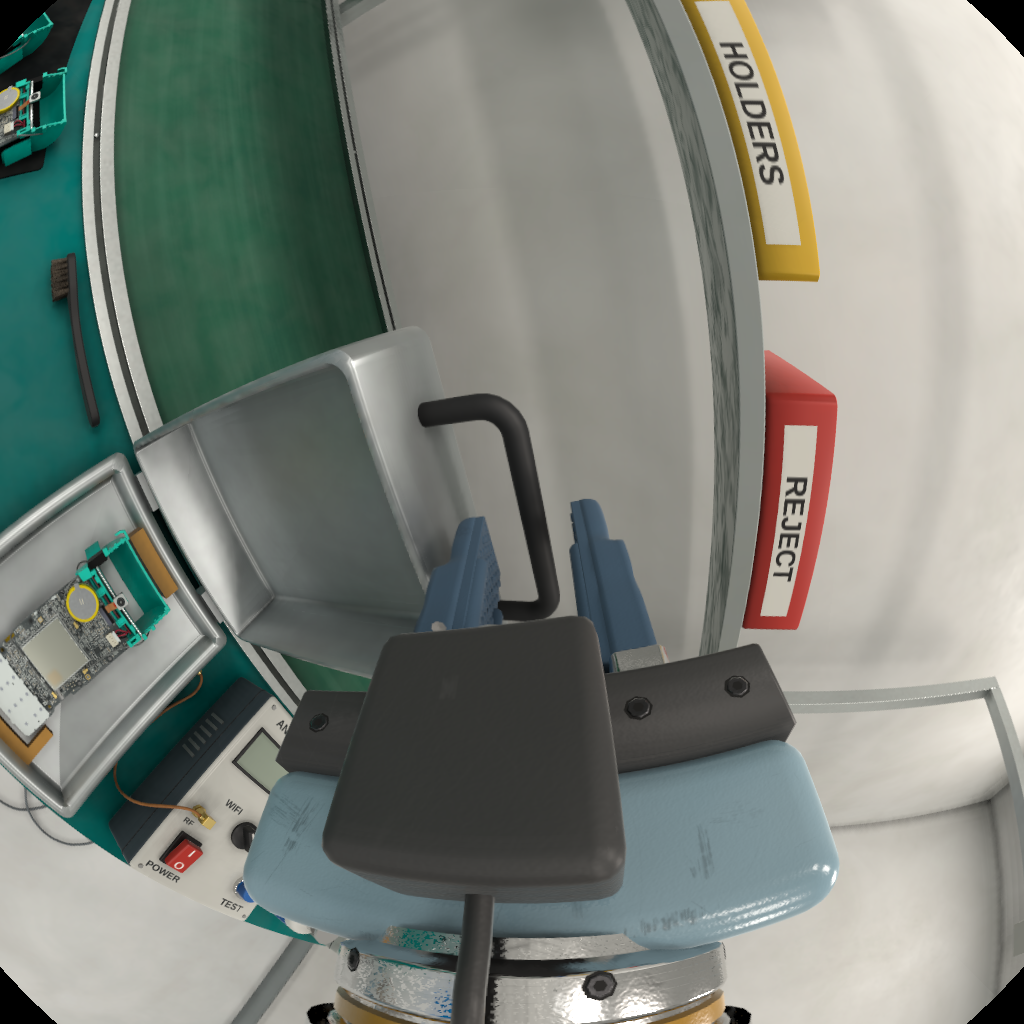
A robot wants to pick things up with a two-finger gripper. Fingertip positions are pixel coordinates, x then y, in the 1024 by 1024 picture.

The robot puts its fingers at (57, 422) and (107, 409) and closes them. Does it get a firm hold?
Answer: No

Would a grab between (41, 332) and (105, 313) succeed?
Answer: Yes

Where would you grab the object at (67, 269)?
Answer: [[59, 347], [93, 336]]

